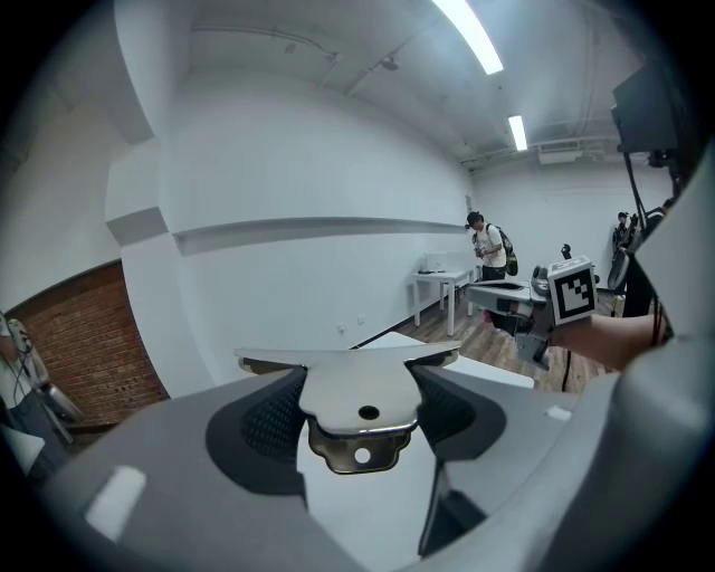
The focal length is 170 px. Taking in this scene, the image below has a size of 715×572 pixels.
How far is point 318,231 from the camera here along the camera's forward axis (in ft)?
4.913

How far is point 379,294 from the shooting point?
2001mm

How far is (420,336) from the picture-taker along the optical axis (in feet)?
6.358

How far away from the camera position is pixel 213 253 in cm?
102.3

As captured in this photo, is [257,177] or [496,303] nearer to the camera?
[496,303]

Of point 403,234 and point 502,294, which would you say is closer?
point 502,294

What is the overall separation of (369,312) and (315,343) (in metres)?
0.705

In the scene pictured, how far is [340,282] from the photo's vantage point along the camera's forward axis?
5.505 feet

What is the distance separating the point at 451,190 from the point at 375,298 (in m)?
2.658

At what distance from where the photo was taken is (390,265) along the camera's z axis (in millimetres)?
2070

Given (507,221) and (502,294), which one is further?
(507,221)

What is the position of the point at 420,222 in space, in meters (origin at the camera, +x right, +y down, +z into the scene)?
(0.912, -0.884, 2.226)

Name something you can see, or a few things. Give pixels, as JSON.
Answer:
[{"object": "plate", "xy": [358, 390]}]

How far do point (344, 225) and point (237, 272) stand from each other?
1075 mm

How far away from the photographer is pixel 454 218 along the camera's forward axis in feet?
9.171

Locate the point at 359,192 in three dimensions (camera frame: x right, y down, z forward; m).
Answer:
(0.027, -0.908, 1.531)

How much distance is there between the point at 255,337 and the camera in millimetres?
1246

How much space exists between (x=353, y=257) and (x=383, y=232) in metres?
0.539
